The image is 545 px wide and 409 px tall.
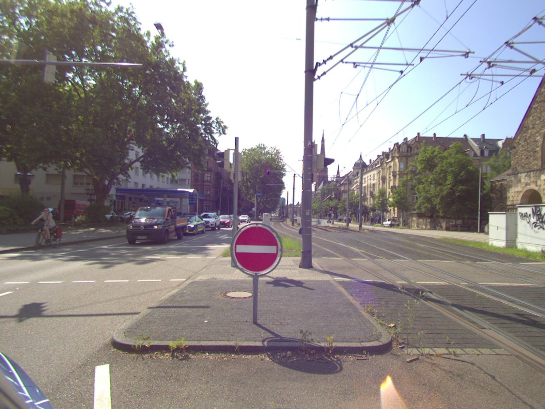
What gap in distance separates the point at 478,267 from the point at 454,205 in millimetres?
39629

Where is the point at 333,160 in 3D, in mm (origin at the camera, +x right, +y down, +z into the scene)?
(1642, -1145, 9081)

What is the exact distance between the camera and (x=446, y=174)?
4886cm

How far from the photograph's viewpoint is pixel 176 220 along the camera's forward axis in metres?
19.4

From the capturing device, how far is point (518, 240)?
54.3ft

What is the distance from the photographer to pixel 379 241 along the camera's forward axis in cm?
2125

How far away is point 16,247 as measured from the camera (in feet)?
47.5

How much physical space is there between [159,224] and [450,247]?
49.0 ft

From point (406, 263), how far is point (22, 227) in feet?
72.1

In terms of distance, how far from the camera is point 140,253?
531 inches

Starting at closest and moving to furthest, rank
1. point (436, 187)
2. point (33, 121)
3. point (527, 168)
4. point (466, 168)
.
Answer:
point (33, 121), point (527, 168), point (466, 168), point (436, 187)

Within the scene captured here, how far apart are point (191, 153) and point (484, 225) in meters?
39.7

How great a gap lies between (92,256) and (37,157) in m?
16.1

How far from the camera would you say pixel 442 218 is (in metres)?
51.5

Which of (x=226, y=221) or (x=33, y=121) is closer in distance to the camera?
(x=33, y=121)

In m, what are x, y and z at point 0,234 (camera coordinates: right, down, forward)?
(-15.23, 1.62, 19.56)

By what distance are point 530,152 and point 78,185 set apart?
203 ft

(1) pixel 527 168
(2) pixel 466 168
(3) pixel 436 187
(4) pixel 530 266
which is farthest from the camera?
(3) pixel 436 187

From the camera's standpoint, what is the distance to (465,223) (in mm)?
46074

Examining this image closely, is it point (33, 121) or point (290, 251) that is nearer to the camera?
point (290, 251)

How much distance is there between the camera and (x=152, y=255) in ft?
41.7

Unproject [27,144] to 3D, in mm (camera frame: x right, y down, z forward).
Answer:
(-16911, -4058, 24036)

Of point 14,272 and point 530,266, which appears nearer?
point 14,272
